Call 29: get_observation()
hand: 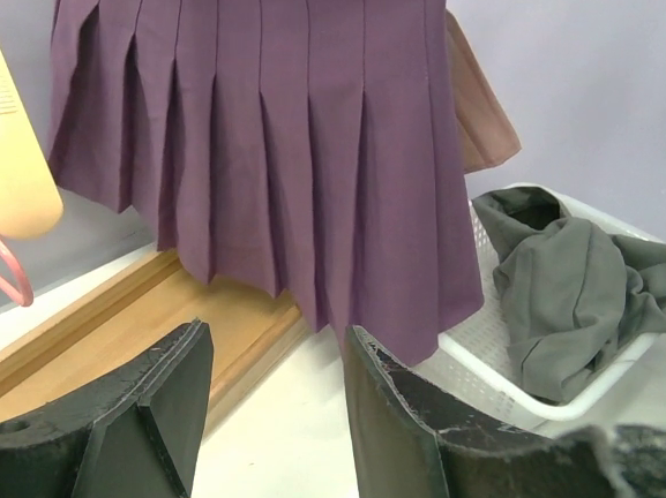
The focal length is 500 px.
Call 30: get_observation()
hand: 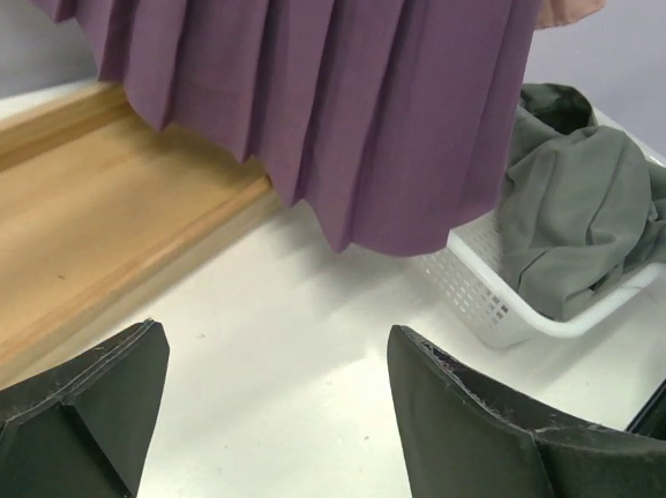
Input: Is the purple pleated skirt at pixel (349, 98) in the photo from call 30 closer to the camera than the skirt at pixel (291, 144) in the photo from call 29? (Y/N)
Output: Y
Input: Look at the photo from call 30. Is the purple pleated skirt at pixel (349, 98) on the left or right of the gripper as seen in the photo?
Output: Right
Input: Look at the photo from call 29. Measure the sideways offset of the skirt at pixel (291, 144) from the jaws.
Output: 2 mm to the right
